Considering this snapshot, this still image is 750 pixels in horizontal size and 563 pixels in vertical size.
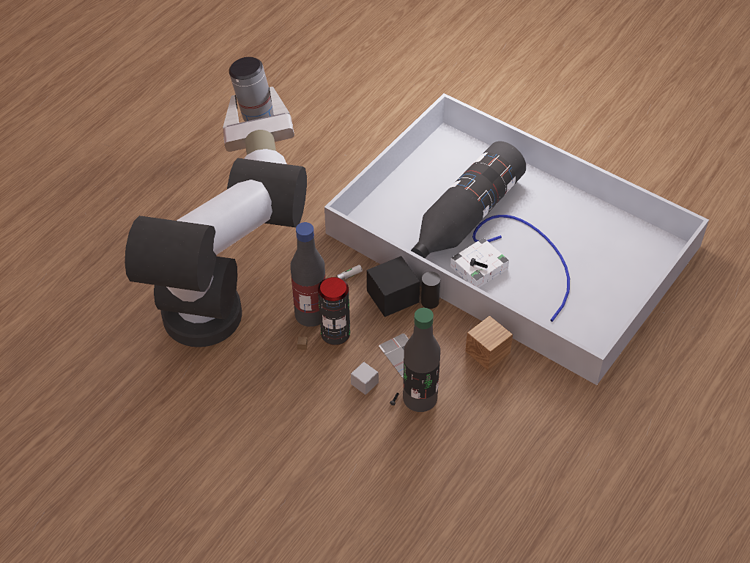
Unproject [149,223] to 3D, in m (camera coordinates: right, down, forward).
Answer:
(-0.359, -0.092, 1.848)

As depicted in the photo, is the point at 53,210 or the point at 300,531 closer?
the point at 300,531

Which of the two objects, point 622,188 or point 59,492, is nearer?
point 59,492

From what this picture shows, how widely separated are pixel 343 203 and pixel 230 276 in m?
0.31

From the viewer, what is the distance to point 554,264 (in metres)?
2.19

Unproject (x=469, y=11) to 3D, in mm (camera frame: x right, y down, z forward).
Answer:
(219, -627, 2689)

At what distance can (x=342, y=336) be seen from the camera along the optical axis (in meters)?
2.06

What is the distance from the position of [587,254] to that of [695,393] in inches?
13.84

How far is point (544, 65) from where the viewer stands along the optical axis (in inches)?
100.96

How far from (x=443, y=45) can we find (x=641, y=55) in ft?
1.45

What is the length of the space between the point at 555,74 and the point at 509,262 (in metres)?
0.56

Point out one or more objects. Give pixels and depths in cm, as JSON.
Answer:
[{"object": "bottle", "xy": [421, 364], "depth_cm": 187.8}, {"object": "can", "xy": [251, 88], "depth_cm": 220.5}]

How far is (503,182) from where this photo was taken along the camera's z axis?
2.24m

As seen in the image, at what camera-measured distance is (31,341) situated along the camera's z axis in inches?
82.04

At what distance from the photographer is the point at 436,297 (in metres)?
2.11

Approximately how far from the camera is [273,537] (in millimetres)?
1835

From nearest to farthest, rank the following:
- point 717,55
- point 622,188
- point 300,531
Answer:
point 300,531
point 622,188
point 717,55

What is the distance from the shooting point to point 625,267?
2.19 meters
